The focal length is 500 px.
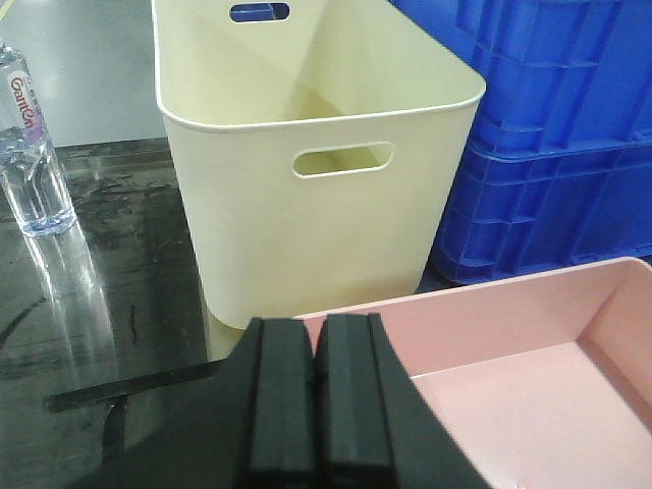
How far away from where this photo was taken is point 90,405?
423 mm

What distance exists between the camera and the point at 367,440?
7.4 cm

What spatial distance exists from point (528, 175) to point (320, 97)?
13.12 inches

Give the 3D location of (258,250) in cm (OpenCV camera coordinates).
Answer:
(-4.7, 2.3, 42.1)

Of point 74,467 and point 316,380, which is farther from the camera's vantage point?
point 74,467

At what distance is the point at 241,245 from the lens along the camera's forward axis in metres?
0.415

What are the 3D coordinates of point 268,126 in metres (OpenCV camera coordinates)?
(-0.031, -0.065, 0.342)

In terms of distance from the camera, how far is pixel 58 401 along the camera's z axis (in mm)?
425

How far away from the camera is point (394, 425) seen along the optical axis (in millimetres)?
77

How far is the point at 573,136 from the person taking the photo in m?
0.454

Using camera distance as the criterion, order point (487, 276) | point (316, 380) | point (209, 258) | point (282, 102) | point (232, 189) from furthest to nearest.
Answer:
1. point (282, 102)
2. point (487, 276)
3. point (209, 258)
4. point (232, 189)
5. point (316, 380)

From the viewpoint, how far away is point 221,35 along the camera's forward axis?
2.122 ft

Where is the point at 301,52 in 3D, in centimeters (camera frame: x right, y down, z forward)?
(-1.8, -23.2, 68.7)

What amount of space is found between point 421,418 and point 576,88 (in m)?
0.430

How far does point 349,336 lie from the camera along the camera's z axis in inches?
3.90

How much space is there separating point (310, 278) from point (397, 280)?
0.096 m

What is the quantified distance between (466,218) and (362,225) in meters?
0.137

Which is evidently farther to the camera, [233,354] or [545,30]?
[545,30]

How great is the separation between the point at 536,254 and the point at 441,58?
0.837 feet

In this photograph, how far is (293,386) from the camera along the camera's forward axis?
8.5cm

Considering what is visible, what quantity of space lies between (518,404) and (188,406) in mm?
422

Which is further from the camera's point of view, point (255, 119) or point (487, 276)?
point (255, 119)

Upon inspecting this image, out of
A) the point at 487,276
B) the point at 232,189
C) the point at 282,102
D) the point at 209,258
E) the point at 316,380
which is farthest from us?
the point at 282,102
